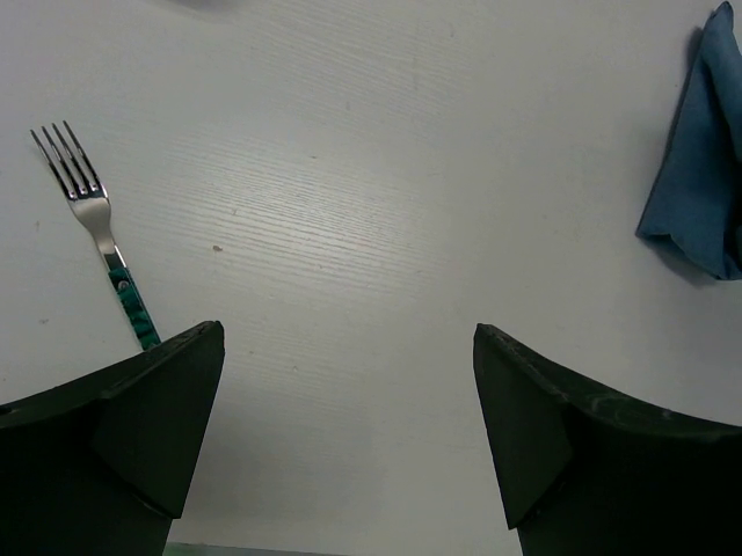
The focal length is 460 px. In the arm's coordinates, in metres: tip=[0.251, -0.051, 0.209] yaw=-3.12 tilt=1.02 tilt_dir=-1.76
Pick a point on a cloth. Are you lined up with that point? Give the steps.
Cloth: pixel (691, 213)
Going straight down, the gripper lands at: (271, 329)
Error right in the picture ~ 0.389 m
Error up in the picture ~ 0.109 m
Picture right, in the arm's axes = (cos(yaw), sin(yaw)) = (cos(-3.12), sin(-3.12)) = (-1.000, -0.022)
Picture up, in the arm's axes = (-sin(yaw), cos(yaw)) = (0.022, -1.000)
Move = error right * picture right + error up * picture up = 0.389 * (-1.000, -0.022) + 0.109 * (0.022, -1.000) = (-0.387, -0.118) m
Target = tip + move = (0.251, -0.051) + (-0.387, -0.118) = (-0.136, -0.169) m
Length of the move = sqrt((-0.387)**2 + (-0.118)**2) = 0.405 m
Lined up (within 0.02 m)? 0.405 >= 0.02, so no
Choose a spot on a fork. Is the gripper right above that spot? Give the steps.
Fork: pixel (84, 190)
Going straight down, the gripper lands at: (271, 329)
Error right in the picture ~ -0.129 m
Error up in the picture ~ 0.094 m
Picture right, in the arm's axes = (cos(yaw), sin(yaw)) = (cos(-3.12), sin(-3.12)) = (-1.000, -0.022)
Picture up, in the arm's axes = (-sin(yaw), cos(yaw)) = (0.022, -1.000)
Move = error right * picture right + error up * picture up = -0.129 * (-1.000, -0.022) + 0.094 * (0.022, -1.000) = (0.131, -0.091) m
Target = tip + move = (0.251, -0.051) + (0.131, -0.091) = (0.382, -0.142) m
Length of the move = sqrt(0.131**2 + (-0.091)**2) = 0.160 m
Lined up (within 0.02 m)? 0.160 >= 0.02, so no
